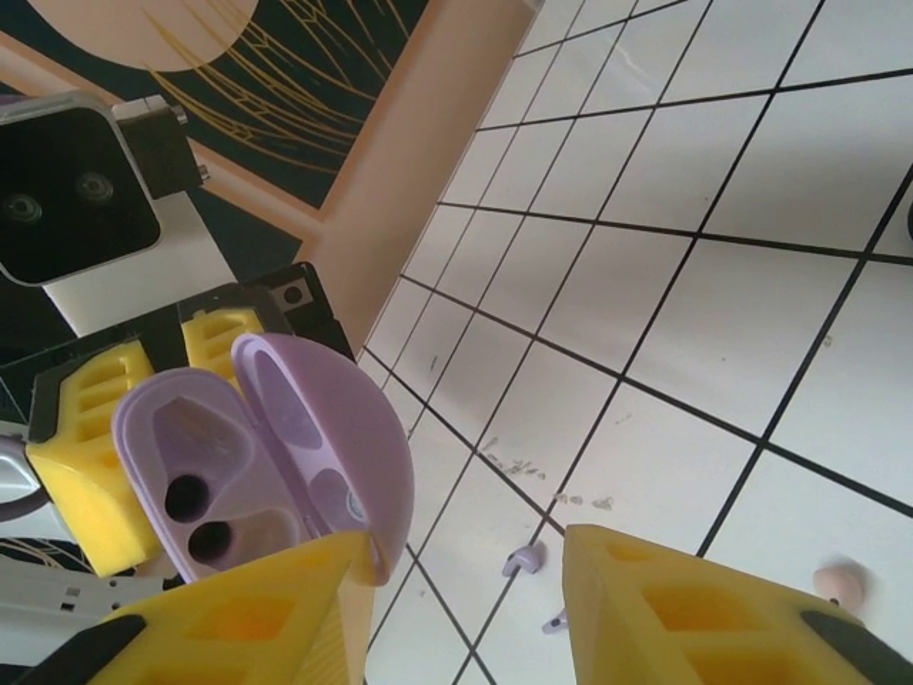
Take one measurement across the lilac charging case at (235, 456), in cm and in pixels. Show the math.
Actual size ≈ 5.0 cm
Edges: (121, 454), (410, 461)
Size in pixels = √((410 - 121)² + (461 - 454)²) = 289 px
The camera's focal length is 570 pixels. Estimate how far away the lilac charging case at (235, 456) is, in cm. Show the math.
Depth = focal length · actual size / size in pixels = 570 · 5.0 / 289 = 9.9 cm
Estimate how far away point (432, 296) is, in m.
0.608
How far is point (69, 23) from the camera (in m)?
0.561
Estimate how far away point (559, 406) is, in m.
0.389
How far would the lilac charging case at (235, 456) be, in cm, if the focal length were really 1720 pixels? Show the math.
Depth = focal length · actual size / size in pixels = 1720 · 5.0 / 289 = 29.8 cm
